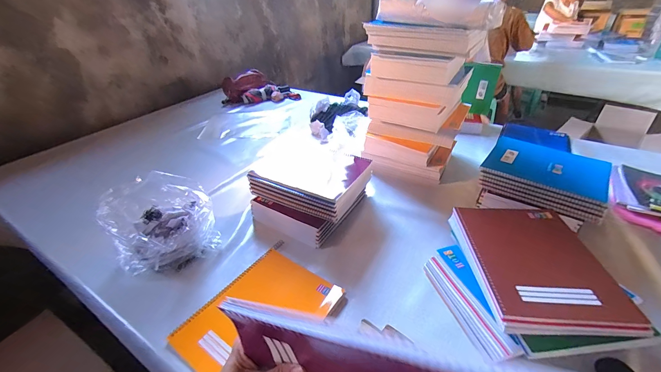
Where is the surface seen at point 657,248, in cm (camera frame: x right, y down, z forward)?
(69.7, 13.2, 62.3)

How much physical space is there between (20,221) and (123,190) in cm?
78.6

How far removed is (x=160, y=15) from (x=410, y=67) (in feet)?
3.909

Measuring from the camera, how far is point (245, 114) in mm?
1311

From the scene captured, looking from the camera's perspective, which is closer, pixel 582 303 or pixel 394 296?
pixel 582 303

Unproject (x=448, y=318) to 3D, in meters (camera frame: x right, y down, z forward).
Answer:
(0.207, 0.231, 0.511)

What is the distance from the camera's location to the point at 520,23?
169.9 centimetres

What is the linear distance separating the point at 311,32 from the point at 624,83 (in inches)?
79.24

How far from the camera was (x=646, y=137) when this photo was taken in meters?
1.657

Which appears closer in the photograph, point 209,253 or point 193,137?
point 209,253

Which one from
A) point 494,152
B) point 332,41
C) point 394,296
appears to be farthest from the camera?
point 332,41

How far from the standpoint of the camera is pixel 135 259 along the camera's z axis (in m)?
0.576

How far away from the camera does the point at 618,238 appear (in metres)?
0.649

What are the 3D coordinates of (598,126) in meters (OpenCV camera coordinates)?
(1.652, -0.365, 1.804)

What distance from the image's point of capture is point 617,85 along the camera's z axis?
1776mm

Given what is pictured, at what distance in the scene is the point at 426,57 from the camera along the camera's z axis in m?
0.723

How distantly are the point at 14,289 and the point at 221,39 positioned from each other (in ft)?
4.564

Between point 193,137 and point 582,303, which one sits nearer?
point 582,303

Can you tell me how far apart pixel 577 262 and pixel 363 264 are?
1.244 feet

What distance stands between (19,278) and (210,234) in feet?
3.052

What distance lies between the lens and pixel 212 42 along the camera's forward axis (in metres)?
1.571

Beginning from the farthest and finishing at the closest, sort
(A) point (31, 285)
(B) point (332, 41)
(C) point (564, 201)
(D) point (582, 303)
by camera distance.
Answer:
(B) point (332, 41)
(A) point (31, 285)
(C) point (564, 201)
(D) point (582, 303)

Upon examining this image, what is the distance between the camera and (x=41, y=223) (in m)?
1.068
